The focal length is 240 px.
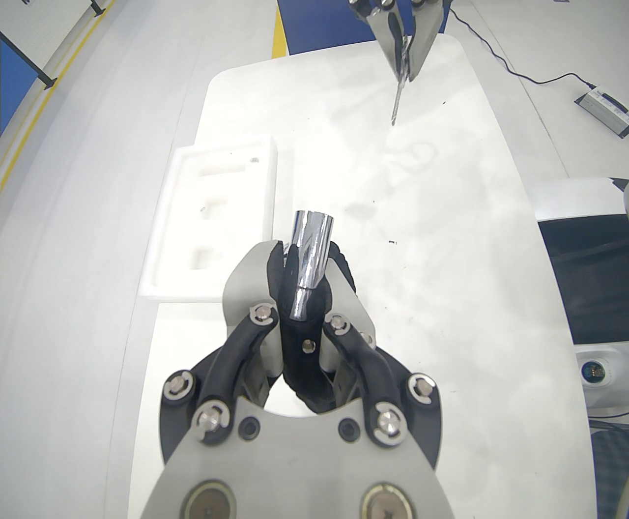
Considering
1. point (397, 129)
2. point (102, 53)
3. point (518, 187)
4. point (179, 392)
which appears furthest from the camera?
point (102, 53)

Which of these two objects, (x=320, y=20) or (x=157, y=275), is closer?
(x=157, y=275)

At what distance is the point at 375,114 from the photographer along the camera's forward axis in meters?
0.445

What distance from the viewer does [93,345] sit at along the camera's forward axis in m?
1.107

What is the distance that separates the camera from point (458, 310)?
308mm

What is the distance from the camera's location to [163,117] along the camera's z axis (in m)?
1.548

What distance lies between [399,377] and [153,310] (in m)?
1.276

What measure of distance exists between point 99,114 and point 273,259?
2.578 meters

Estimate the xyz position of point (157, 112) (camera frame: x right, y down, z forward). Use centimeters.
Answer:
(-100.1, -106.0, 158.3)

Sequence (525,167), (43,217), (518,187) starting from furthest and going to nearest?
1. (43,217)
2. (525,167)
3. (518,187)

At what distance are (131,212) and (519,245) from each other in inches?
65.38

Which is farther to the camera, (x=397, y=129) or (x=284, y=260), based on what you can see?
(x=397, y=129)

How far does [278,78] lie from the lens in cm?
53.6

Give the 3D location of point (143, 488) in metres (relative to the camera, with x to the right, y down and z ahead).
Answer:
(-0.221, 0.315, 0.301)

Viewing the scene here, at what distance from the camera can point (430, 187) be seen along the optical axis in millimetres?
373

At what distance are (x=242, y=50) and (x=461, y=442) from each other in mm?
2299

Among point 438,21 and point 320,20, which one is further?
point 320,20

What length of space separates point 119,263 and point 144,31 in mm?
2493

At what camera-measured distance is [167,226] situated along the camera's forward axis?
0.403 metres

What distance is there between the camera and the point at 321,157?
1.428 feet

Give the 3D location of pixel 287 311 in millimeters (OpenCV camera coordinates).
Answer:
(-6, 21, 102)

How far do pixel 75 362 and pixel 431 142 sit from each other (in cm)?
167.6

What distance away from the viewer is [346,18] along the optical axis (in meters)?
0.528
